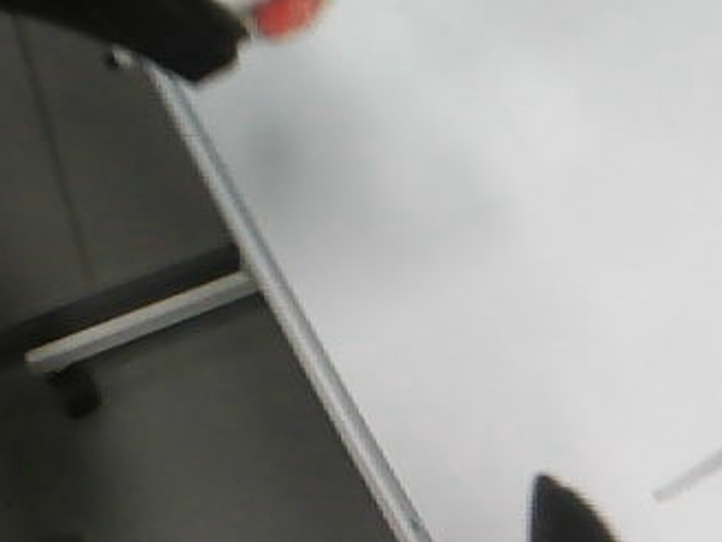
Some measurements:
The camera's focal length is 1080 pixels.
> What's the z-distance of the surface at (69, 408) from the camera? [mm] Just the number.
1322
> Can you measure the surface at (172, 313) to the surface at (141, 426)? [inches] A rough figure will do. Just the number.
6
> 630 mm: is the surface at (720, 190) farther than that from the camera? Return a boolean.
False
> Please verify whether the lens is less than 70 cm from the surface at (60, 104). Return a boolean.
False
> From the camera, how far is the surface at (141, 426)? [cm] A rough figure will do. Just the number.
132
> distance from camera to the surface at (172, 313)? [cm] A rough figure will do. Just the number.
132
